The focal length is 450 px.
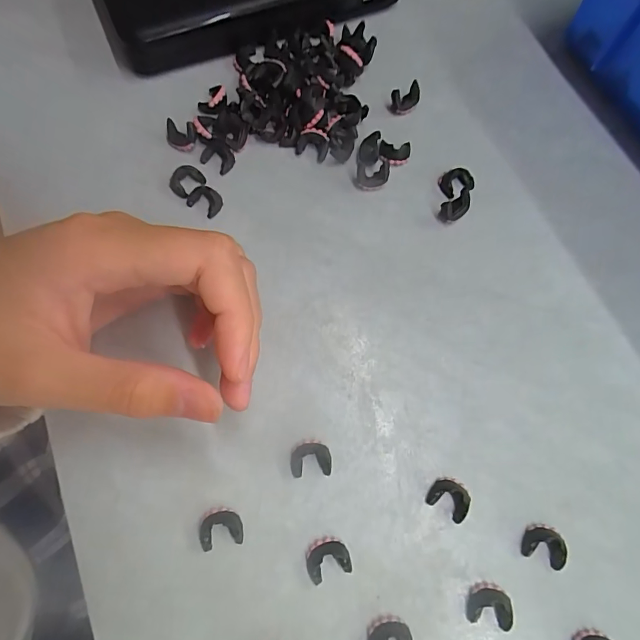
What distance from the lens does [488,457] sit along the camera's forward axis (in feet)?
0.60

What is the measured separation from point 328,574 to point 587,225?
199 millimetres

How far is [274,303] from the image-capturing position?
20.1 cm

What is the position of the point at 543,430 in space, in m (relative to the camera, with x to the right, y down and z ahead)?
(0.094, 0.047, 0.189)

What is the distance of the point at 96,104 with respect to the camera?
22.9 cm

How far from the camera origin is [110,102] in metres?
0.23

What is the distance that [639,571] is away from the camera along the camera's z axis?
0.17m

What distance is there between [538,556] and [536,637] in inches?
1.08

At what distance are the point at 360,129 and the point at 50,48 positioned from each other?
0.17m

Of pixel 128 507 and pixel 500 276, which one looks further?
pixel 500 276

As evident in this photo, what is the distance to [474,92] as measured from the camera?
9.39 inches

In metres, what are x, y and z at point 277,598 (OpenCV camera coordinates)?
(-0.016, 0.103, 0.166)

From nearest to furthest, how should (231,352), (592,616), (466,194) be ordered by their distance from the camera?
(231,352) → (592,616) → (466,194)

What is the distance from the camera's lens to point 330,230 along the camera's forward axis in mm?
212

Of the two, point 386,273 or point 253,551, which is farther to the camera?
point 386,273

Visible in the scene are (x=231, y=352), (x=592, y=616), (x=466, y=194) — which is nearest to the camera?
(x=231, y=352)

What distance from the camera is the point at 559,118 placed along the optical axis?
234mm

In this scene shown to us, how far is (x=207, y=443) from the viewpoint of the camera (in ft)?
0.59

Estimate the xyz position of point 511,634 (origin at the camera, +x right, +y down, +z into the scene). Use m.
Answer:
(0.071, 0.116, 0.166)

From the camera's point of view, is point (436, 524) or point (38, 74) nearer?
point (436, 524)

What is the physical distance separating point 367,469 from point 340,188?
13.1 centimetres

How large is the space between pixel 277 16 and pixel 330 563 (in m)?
0.25

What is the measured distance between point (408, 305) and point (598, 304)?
91 millimetres
